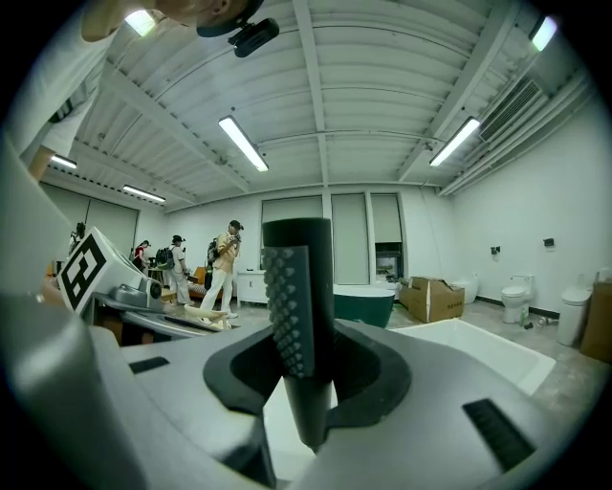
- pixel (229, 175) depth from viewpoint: 2.60 metres
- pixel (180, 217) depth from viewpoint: 3.95 metres
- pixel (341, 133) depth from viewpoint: 1.66 metres
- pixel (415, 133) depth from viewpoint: 1.66 metres
